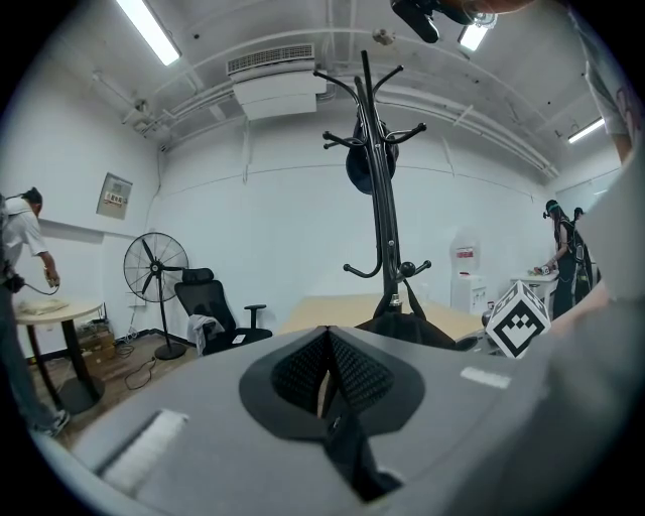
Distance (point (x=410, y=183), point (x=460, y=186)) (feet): 2.5
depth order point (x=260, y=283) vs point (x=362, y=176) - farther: point (x=260, y=283)
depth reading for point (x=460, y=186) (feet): 4.7
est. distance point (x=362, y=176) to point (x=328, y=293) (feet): 3.9
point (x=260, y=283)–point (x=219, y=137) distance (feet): 6.8
